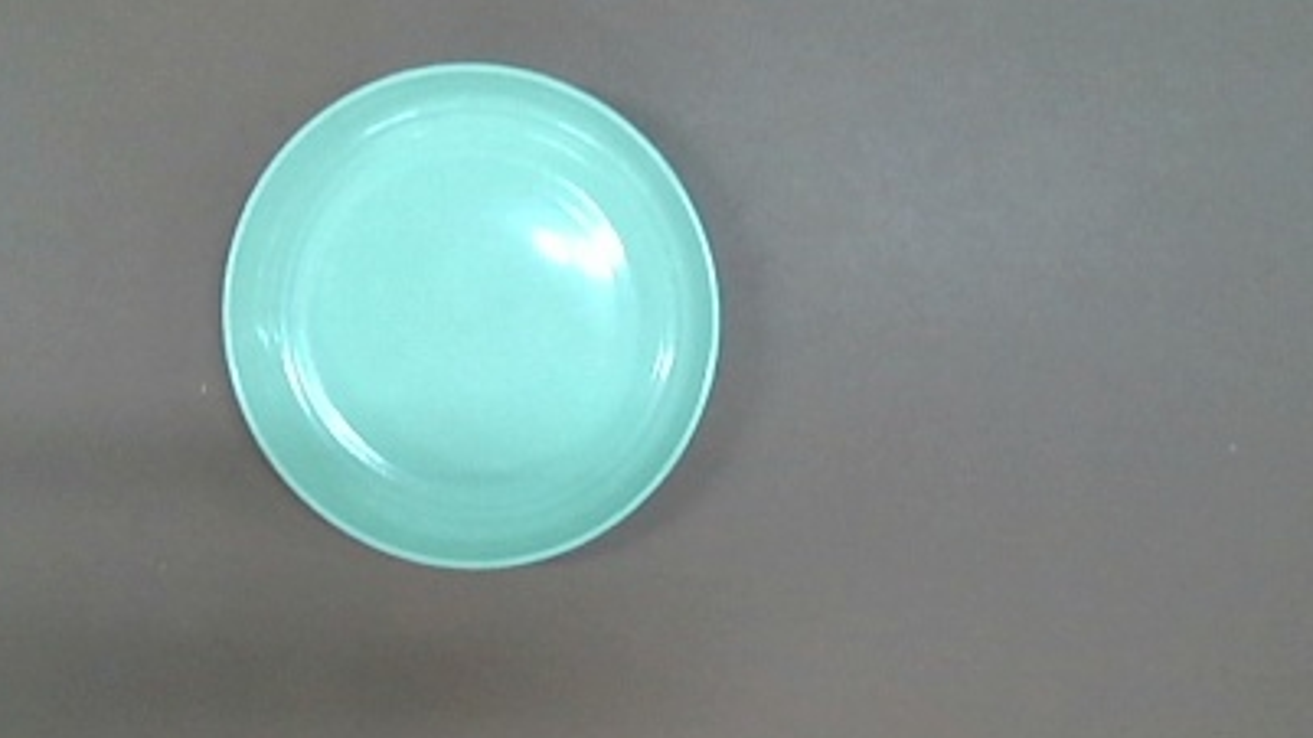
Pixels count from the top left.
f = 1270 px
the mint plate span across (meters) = 0.20
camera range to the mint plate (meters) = 0.52
